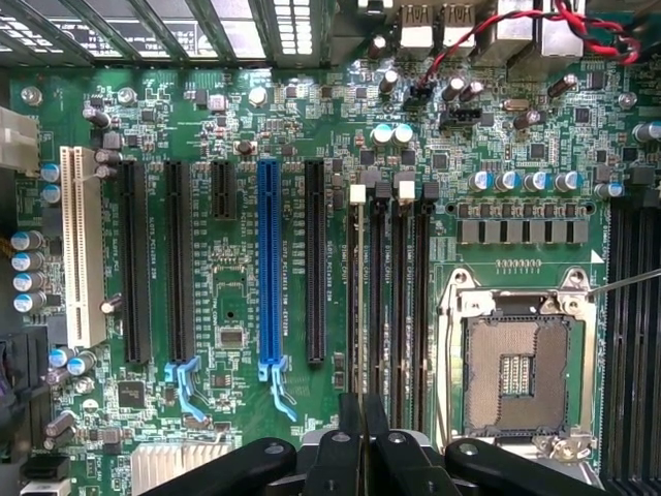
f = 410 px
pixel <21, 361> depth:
6.7 in
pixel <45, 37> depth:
6.2 in
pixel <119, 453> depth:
7.5 in
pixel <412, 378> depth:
7.6 in
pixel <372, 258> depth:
7.4 in
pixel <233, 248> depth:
7.4 in
